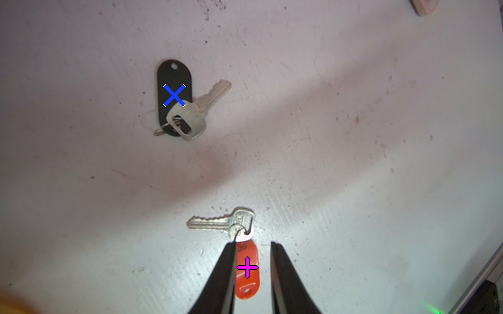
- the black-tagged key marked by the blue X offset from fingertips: left by 5.5 cm / up by 6.7 cm / forward by 6.6 cm
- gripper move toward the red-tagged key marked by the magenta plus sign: left by 0.4 cm / down by 5.9 cm / forward by 3.0 cm
